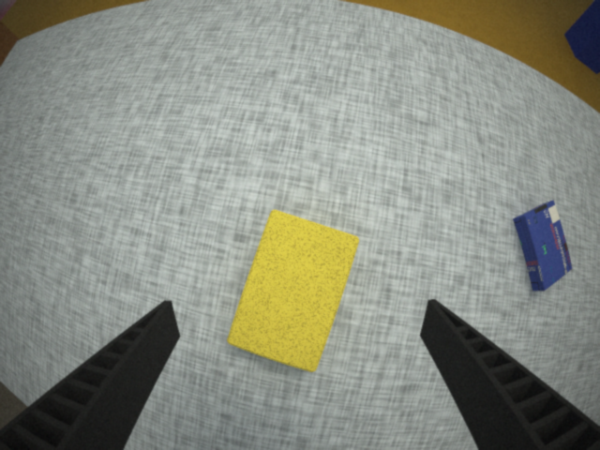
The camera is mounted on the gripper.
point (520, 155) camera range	250 mm
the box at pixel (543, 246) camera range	211 mm
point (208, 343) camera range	217 mm
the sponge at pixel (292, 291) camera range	196 mm
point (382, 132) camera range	252 mm
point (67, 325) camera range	217 mm
